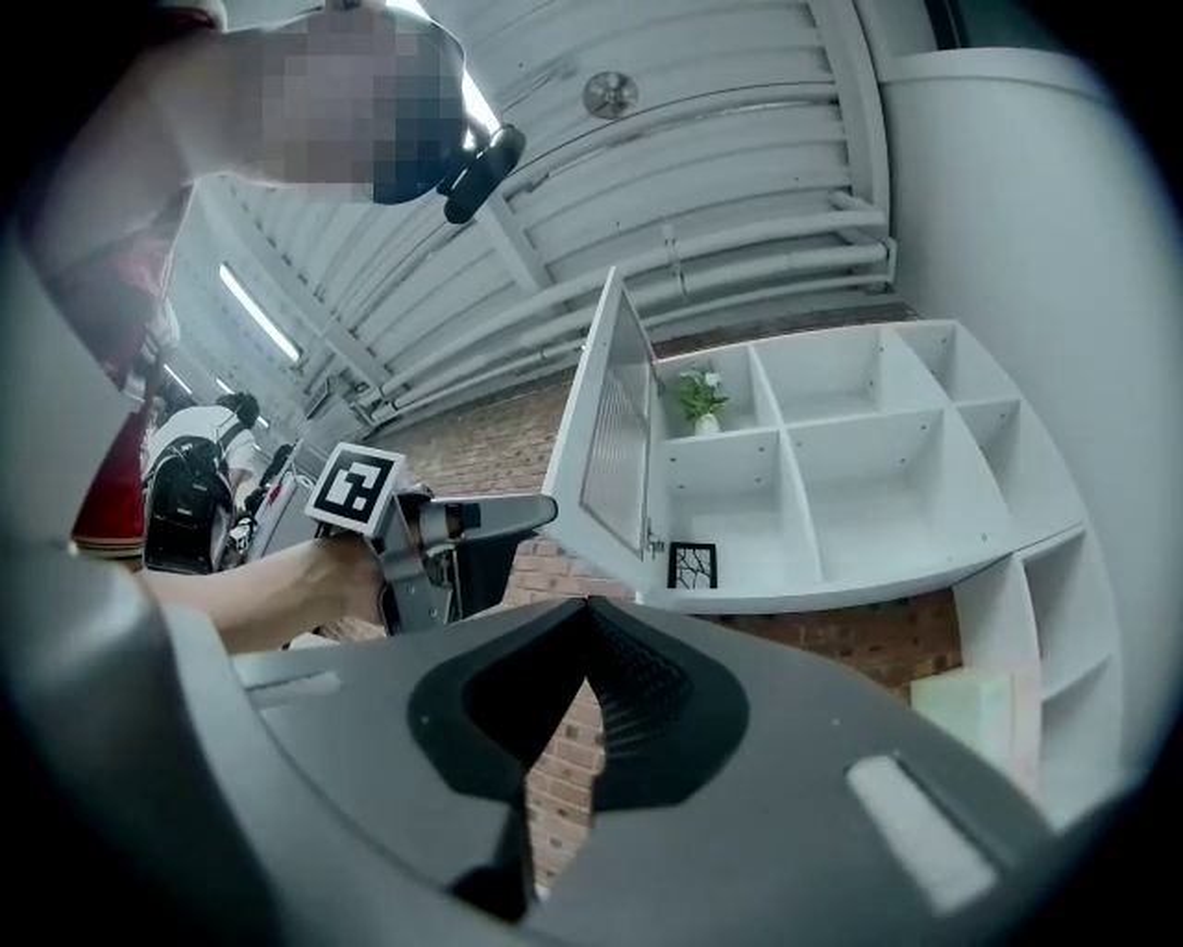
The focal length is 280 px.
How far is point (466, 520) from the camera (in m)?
0.200
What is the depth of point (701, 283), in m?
1.053
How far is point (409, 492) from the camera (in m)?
0.181
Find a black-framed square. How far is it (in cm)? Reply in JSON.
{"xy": [692, 561], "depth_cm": 63.7}
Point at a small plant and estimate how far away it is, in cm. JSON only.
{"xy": [699, 389], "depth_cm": 75.3}
